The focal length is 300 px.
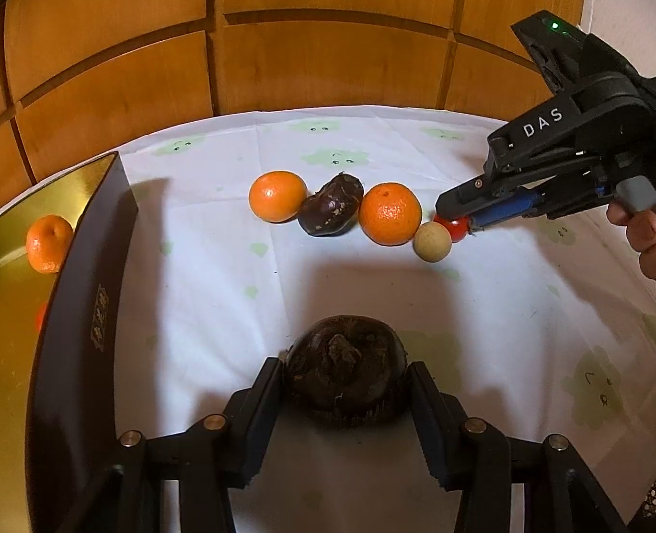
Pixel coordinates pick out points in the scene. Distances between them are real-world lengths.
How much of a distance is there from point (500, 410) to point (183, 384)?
0.479ft

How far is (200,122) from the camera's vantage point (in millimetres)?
362

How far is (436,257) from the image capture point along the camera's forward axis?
17.0 centimetres

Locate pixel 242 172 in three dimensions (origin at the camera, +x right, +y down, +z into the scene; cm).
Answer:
(-7.6, -8.4, 24.7)

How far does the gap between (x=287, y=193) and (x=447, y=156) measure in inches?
8.72

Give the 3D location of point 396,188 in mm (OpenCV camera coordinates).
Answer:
(41, -49, 175)

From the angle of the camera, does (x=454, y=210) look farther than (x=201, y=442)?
Yes

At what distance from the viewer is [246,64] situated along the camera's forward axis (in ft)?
1.14

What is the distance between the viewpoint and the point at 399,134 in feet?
1.11

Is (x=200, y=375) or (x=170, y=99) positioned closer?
(x=200, y=375)

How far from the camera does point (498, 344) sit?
13.4 centimetres

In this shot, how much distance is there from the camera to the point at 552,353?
12.8 cm

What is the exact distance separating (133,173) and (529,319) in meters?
0.38

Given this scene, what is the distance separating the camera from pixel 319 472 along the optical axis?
3.57 inches

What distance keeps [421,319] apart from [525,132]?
0.11 meters

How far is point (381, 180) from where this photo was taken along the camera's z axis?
0.818 ft

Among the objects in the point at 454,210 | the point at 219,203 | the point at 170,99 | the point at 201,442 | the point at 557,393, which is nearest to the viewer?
the point at 201,442

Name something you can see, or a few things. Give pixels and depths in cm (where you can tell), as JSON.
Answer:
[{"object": "small beige ball", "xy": [432, 241], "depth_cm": 16.6}, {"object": "dark oblong fruit", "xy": [330, 204], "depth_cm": 16.8}, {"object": "red cherry tomato", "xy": [456, 227], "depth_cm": 18.1}, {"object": "orange", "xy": [48, 243]}, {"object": "round dark brown fruit", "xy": [344, 387], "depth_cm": 9.5}]
